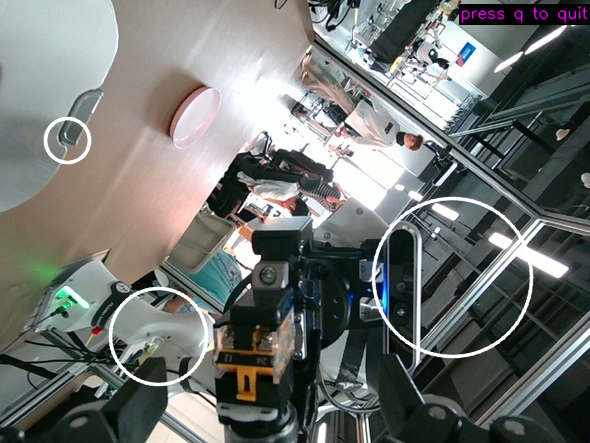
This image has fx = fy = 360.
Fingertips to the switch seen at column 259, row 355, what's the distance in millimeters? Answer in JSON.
{"answer_mm": 34}

